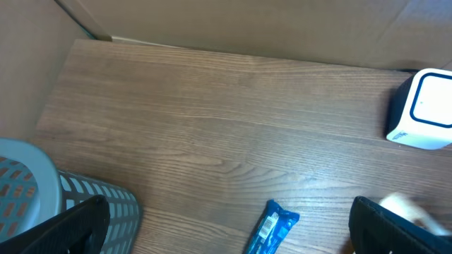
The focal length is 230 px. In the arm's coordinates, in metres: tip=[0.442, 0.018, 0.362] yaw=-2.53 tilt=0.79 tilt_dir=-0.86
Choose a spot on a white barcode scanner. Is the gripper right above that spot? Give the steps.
White barcode scanner: pixel (419, 117)
Going straight down, the gripper lands at: (244, 206)
Gap right in the picture ~ 0.305 m
Gap up in the picture ~ 0.146 m
Picture right, in the arm's axes = (cos(yaw), sin(yaw)) = (cos(-2.53), sin(-2.53)) = (-0.819, -0.574)
Picture up, in the arm's axes = (-sin(yaw), cos(yaw)) = (0.574, -0.819)
Move = gap right * picture right + gap up * picture up = 0.305 * (-0.819, -0.574) + 0.146 * (0.574, -0.819) = (-0.166, -0.295) m
New position = tip + move = (0.442, 0.018) + (-0.166, -0.295) = (0.276, -0.277) m
Length of the move = sqrt((-0.166)**2 + (-0.295)**2) = 0.338 m
Lined up (within 0.02 m)? 0.338 >= 0.02, so no
